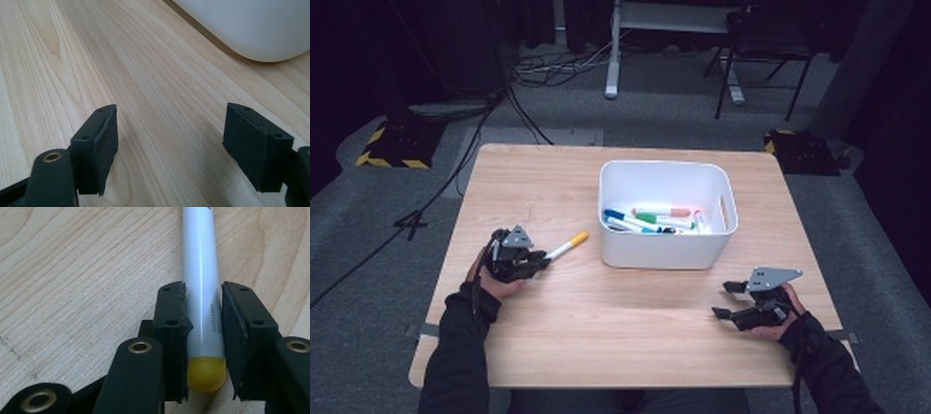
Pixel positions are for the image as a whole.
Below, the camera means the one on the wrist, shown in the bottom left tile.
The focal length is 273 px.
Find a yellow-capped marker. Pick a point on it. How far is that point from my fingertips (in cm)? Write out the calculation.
Where the fingertips would meet: pixel (198, 304), depth ≈ 10.8 cm
Yellow-capped marker: pixel (201, 285), depth ≈ 10.0 cm
Forward = object depth - fingertip depth = 10.0 - 10.8 = -0.8 cm
Right of the fingertips ≈ 0.1 cm
Down from the fingertips ≈ -0.7 cm
Straight-line distance = √(forward² + right² + down²) = √((-0.8)² + 0.1² + (-0.7)²) = 1.1 cm
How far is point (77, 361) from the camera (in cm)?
10.4
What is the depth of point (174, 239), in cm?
13.2
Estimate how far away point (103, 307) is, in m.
0.12
